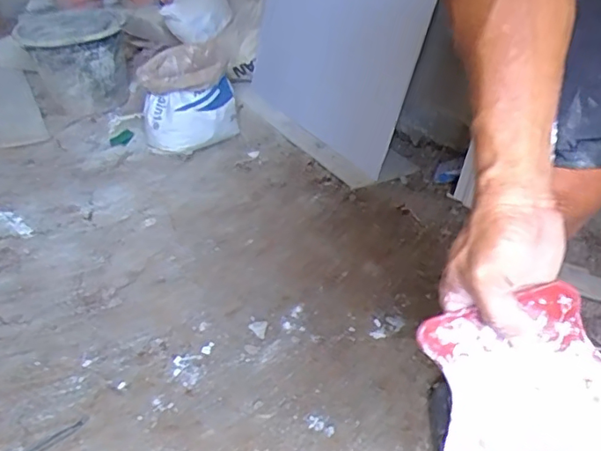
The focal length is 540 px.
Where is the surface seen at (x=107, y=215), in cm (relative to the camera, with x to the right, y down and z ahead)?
(-42.9, -2.3, 120.5)

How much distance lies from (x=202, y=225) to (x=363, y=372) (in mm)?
501

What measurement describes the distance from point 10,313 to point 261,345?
0.453m

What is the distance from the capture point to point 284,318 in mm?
958

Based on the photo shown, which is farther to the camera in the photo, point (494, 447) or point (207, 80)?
point (207, 80)

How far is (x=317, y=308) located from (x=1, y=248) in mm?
660

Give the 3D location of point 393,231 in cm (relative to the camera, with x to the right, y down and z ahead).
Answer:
(21.3, 1.3, 123.9)

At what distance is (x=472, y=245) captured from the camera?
38.4 centimetres

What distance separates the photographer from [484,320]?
1.290 feet

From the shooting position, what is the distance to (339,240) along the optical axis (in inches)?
47.19

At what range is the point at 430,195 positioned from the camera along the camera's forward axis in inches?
54.31

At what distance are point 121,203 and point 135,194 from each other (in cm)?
4.7

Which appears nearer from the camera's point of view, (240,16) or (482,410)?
(482,410)

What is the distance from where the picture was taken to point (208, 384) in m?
0.842

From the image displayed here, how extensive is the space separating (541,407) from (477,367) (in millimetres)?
51

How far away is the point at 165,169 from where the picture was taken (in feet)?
4.554

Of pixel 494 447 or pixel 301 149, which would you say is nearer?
pixel 494 447

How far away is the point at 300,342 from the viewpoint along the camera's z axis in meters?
0.922

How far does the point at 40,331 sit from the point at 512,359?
31.30 inches

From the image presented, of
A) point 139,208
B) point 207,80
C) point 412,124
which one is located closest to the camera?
point 139,208

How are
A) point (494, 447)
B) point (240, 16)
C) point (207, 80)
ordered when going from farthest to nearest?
point (240, 16)
point (207, 80)
point (494, 447)

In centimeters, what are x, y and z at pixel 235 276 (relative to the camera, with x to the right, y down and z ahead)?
(-12.4, 9.7, 103.5)

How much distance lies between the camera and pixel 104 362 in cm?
86.5
